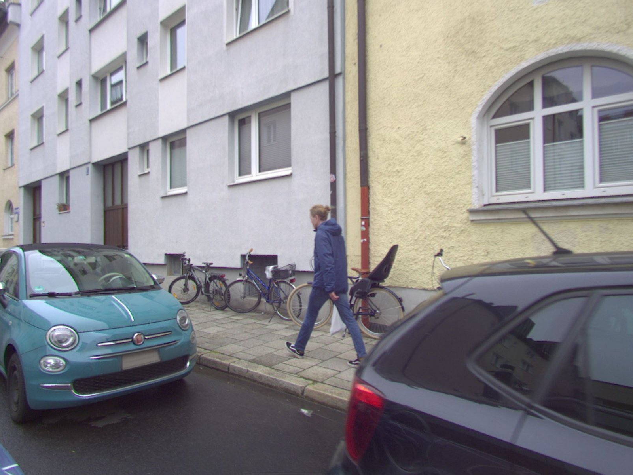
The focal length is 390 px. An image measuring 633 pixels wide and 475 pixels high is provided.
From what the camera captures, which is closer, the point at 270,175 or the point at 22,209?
the point at 270,175

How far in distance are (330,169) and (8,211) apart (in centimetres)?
1977

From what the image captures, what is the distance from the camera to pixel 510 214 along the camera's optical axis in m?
4.73

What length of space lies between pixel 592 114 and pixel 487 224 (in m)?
1.54

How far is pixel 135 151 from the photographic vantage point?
10229 millimetres

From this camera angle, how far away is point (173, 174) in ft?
31.2

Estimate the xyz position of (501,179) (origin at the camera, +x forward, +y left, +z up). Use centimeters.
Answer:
(507, -229, 69)

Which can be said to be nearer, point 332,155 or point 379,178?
point 379,178

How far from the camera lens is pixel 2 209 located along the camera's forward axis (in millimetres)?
18761

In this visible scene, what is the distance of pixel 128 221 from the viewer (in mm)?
11270

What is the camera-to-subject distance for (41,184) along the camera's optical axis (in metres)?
15.5

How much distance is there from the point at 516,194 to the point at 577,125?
4.21 metres

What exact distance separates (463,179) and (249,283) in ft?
12.9

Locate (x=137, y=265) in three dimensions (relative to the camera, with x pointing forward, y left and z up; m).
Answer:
(4.57, 2.13, -0.33)

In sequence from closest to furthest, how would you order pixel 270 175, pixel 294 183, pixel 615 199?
pixel 615 199, pixel 294 183, pixel 270 175

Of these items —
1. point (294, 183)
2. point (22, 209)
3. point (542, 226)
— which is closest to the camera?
point (542, 226)

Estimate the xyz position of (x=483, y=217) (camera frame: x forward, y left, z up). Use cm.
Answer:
(493, -202, 24)

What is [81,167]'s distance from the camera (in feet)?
40.5

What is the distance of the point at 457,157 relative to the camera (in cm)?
513

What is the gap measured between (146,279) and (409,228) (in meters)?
3.44

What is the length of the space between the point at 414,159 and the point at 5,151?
70.7ft

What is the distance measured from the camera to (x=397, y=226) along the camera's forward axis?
5.63m

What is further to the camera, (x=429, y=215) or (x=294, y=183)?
(x=294, y=183)
